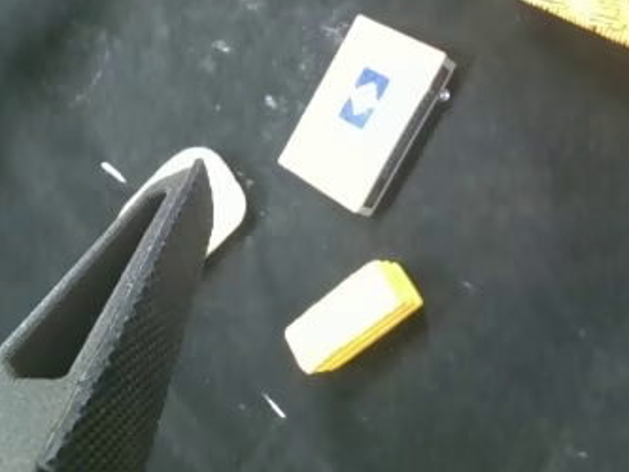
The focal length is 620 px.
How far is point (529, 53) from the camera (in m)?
0.325
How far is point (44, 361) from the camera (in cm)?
8.2
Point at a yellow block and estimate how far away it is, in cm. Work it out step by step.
Location: (352, 320)
Endpoints: (296, 359), (407, 275)
Apparent size = √((407 − 296)² + (359 − 275)²) = 139 px
Real size ≈ 7.2 cm
Distance = focal length × real size / apparent size = 620 × 7.2 / 139 = 32.1 cm
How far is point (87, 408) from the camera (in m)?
0.076
